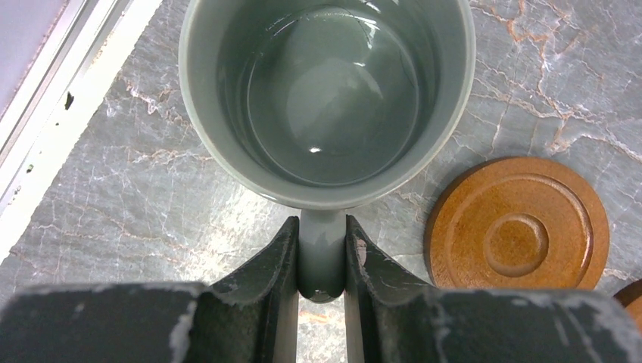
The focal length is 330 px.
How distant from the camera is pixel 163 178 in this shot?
20.2 centimetres

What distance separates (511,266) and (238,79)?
0.19m

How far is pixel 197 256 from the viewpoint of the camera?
20.9cm

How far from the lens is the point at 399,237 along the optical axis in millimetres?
207

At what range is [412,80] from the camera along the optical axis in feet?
0.48

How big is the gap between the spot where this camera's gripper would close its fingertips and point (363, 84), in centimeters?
6.9

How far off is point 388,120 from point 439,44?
0.04 metres

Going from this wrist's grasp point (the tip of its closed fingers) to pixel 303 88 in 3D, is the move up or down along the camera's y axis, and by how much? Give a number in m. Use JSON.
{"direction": "up", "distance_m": 0.064}

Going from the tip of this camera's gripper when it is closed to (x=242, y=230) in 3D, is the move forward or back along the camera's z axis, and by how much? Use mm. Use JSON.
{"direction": "forward", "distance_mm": 58}

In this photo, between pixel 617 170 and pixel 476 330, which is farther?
pixel 617 170

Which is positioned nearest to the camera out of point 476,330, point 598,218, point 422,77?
point 476,330

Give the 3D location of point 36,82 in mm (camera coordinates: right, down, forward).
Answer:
(-177, -62, 198)

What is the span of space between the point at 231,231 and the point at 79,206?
0.320 ft

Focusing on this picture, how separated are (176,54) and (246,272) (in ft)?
0.53

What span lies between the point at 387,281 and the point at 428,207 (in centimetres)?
13.7

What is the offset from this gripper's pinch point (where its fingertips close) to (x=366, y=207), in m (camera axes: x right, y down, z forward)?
(0.027, -0.003, 0.056)

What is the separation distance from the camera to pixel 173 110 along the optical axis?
0.20 m

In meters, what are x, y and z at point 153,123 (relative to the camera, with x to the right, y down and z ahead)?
(-0.105, -0.036, 0.198)

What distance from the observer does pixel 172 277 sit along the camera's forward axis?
0.21 metres

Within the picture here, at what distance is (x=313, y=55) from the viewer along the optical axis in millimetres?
153

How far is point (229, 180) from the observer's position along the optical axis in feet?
0.67

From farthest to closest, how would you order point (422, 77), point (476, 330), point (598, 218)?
1. point (598, 218)
2. point (422, 77)
3. point (476, 330)

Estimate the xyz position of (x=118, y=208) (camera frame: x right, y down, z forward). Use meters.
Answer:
(-0.131, 0.016, 0.205)

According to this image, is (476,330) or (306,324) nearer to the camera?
(476,330)

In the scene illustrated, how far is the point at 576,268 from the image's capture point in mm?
199

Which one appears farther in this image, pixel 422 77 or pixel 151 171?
pixel 151 171

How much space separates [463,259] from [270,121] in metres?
0.14
